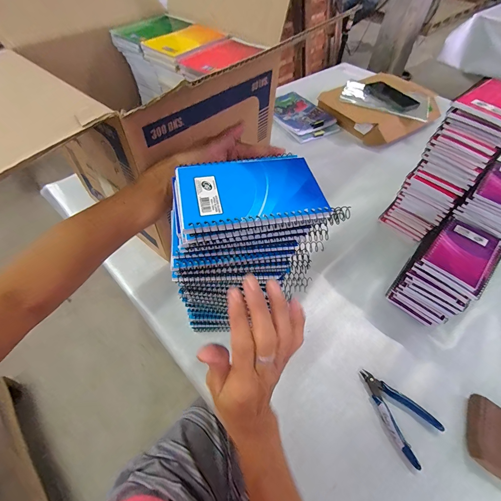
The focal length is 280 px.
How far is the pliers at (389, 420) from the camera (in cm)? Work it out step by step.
Edge pixels: (360, 370), (420, 470)
True size across the line of sight ≈ 16.7 cm
Size in pixels = √((420 − 360)² + (470 − 370)²) = 117 px
Distance = focal length × true size ÷ size in pixels = 280 × 16.7 ÷ 117 = 40.0 cm
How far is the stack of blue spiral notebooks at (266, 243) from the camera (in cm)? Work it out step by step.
Edge pixels: (170, 215), (350, 215)
True size across the line of sight ≈ 19.9 cm
Size in pixels = 350 − 170 = 180 px
Distance = focal length × true size ÷ size in pixels = 280 × 19.9 ÷ 180 = 31.0 cm
